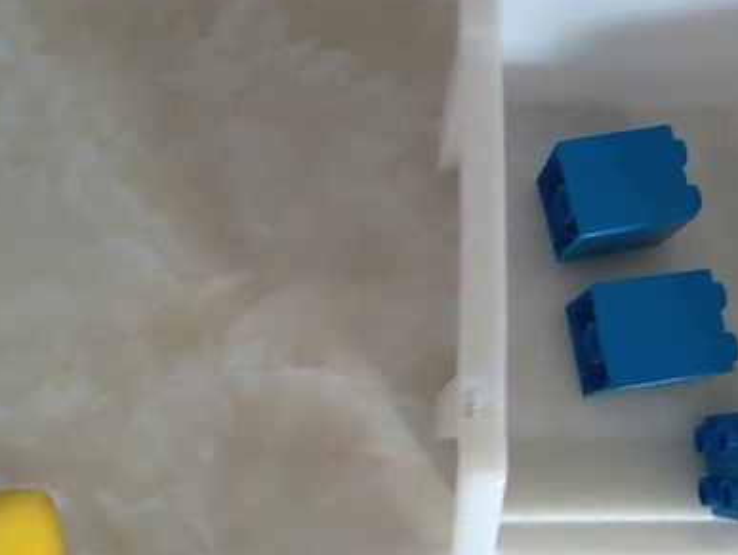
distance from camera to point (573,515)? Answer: Around 23.3 cm.
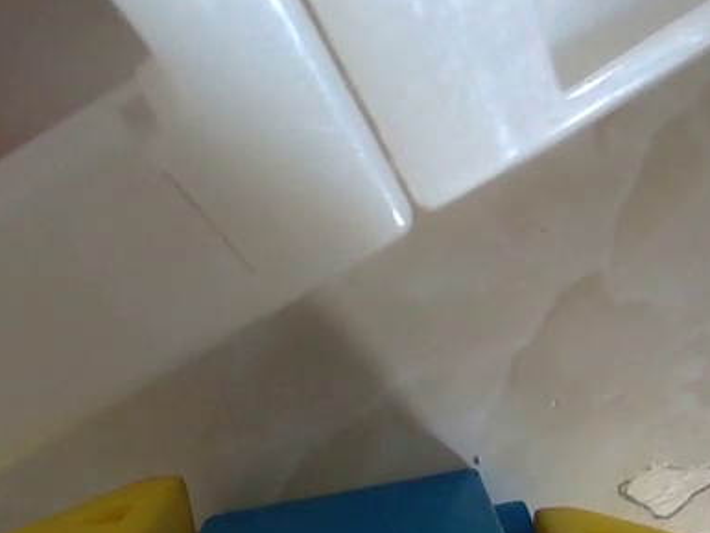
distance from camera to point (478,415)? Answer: Around 9.9 cm.
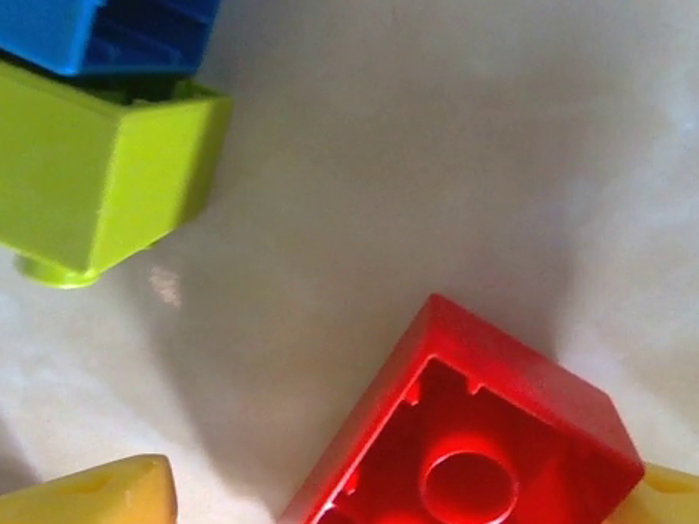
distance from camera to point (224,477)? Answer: Around 11.0 cm.
